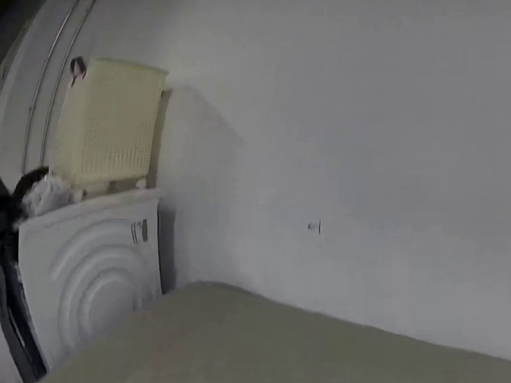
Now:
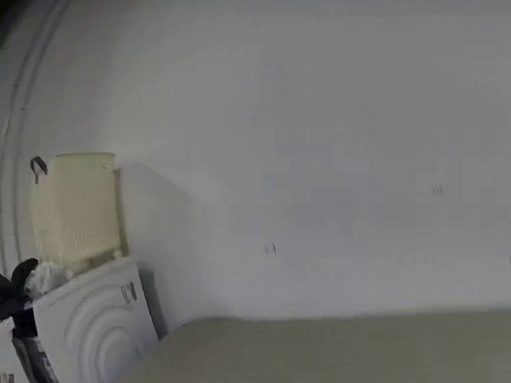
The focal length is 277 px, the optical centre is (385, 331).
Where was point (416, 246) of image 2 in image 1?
[486, 278]
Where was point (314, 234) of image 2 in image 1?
[374, 226]
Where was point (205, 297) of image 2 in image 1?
[224, 259]
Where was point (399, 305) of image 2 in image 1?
[444, 337]
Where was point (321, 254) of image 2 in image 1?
[374, 252]
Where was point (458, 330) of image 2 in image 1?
out of view
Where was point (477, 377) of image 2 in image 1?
out of view
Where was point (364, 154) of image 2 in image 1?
[461, 152]
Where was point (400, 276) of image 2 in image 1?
[457, 305]
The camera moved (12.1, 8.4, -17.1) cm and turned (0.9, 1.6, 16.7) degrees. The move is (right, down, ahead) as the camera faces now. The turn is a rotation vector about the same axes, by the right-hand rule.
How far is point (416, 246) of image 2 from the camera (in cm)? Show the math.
Match in image 1: (486, 278)
Lens distortion: too large to triangulate
Estimated depth ≈ 102.8 cm
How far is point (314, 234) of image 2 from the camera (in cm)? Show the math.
Match in image 1: (374, 226)
Lens distortion: too large to triangulate
Estimated depth ≈ 98.6 cm
